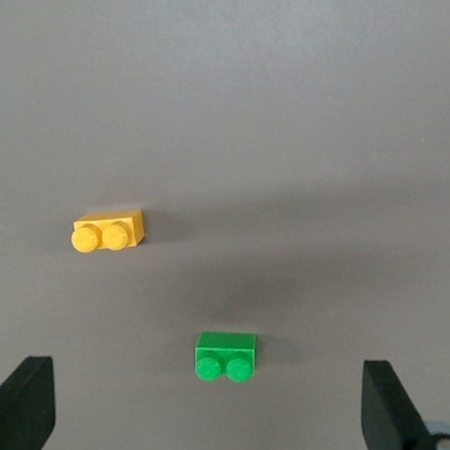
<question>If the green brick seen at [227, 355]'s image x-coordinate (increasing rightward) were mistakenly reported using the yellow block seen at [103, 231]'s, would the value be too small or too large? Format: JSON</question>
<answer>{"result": "too small"}</answer>
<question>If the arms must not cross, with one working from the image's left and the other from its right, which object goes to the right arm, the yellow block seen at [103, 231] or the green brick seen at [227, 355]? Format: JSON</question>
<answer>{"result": "the green brick"}</answer>
